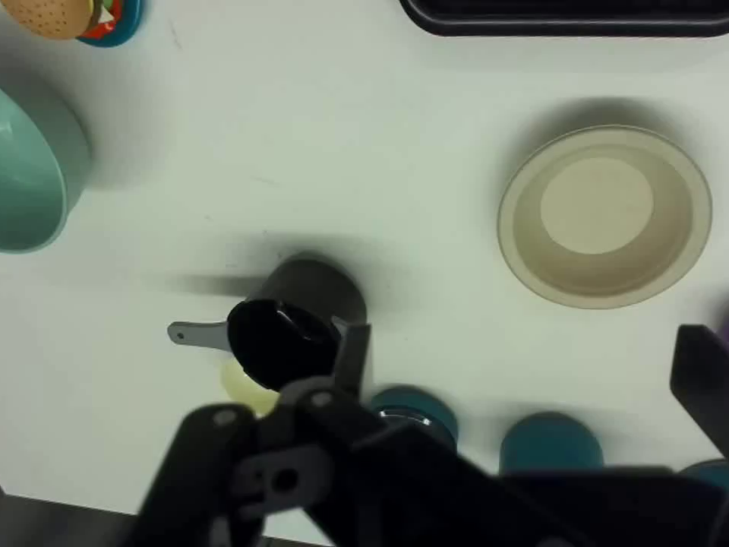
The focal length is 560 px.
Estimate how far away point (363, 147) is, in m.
0.469
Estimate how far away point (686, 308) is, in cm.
49.8
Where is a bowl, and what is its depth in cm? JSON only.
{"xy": [605, 211], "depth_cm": 45.9}
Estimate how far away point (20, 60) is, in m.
0.482
